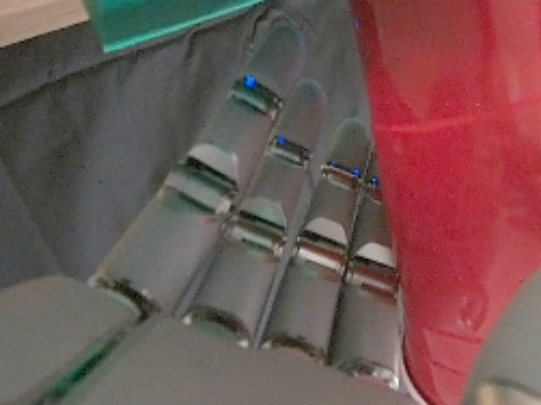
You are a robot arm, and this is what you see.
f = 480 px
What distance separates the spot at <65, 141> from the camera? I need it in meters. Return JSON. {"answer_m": 0.677}
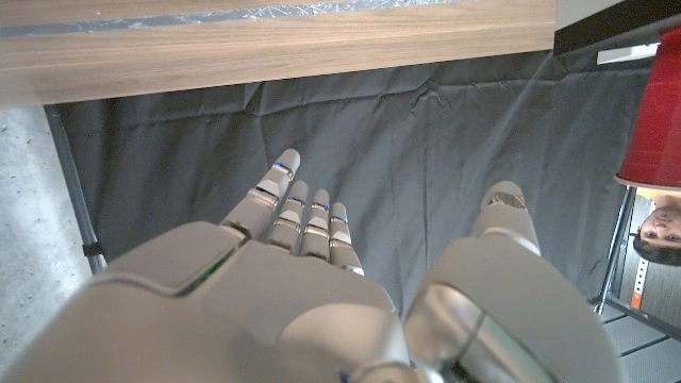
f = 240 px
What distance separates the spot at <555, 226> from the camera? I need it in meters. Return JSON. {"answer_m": 0.777}
